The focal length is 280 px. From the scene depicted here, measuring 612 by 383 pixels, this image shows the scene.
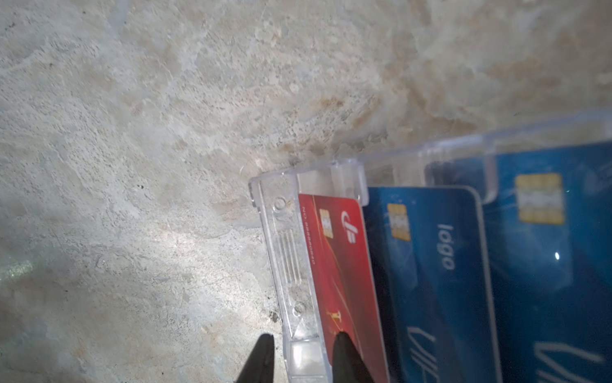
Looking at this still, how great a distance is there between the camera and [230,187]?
16.7cm

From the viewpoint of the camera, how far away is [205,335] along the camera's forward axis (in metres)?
0.180

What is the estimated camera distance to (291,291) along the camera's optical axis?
0.558ft

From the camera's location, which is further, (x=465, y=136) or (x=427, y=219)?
(x=465, y=136)

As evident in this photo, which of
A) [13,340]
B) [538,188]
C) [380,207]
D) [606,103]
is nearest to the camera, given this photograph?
[538,188]

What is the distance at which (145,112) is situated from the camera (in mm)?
166

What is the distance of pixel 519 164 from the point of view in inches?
2.63

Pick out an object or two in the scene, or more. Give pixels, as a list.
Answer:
- red card [340, 268]
- clear stand [288, 250]

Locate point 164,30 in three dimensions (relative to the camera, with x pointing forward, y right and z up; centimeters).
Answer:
(15.9, -8.3, 8.8)

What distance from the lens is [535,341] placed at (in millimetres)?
72

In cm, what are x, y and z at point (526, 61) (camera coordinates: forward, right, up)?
(14.3, 11.1, 6.1)

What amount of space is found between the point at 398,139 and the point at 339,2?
0.076m

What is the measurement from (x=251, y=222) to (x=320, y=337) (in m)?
0.078

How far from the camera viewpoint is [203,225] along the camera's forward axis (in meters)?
0.172

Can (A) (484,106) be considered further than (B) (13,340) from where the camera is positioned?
No

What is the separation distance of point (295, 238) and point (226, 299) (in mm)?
59

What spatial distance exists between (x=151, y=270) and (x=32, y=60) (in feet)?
0.480

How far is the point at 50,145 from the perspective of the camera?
0.176m
